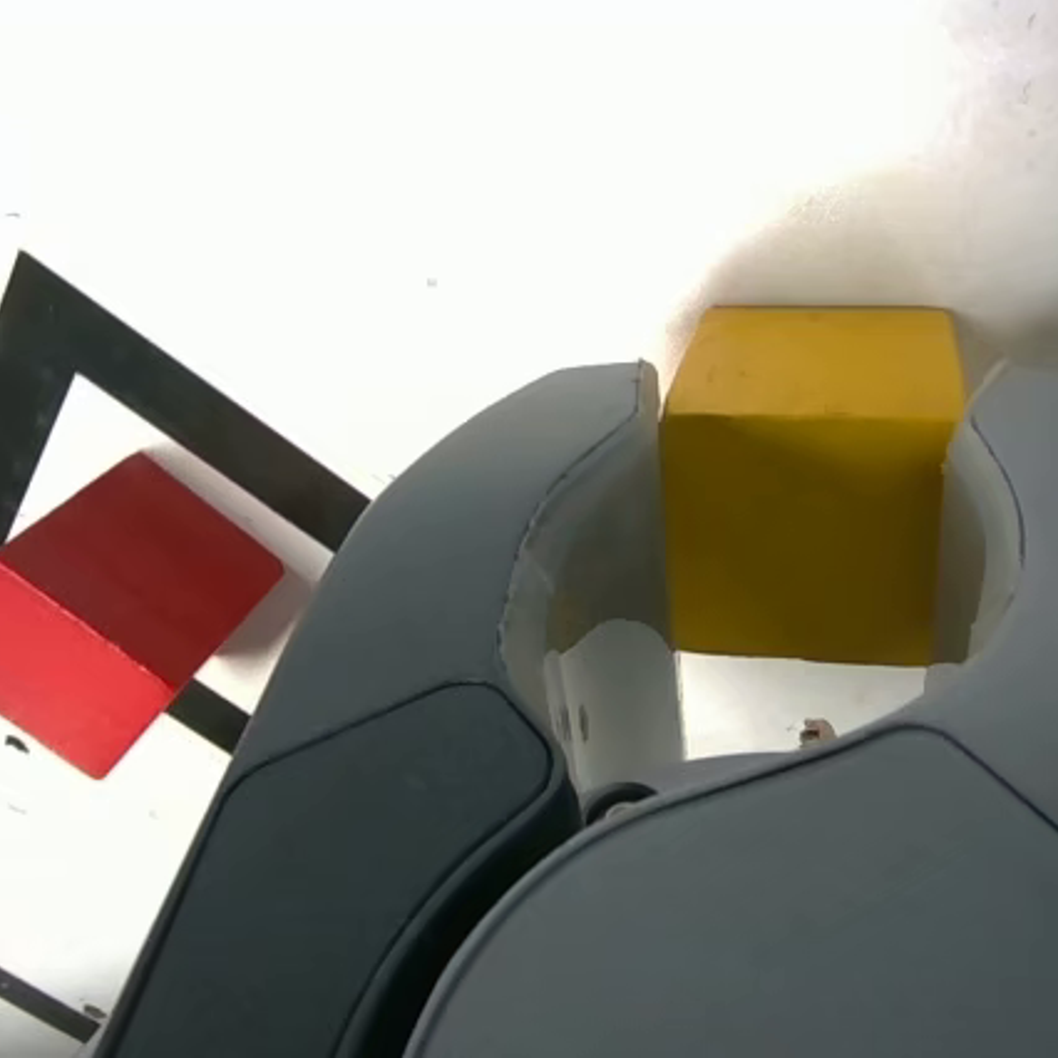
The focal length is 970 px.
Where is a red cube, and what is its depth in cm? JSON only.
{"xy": [105, 604], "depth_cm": 17.9}
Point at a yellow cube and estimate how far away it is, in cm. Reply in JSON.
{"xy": [810, 418], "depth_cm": 11.3}
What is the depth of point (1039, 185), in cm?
14.4
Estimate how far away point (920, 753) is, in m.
0.06
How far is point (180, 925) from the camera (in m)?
0.06
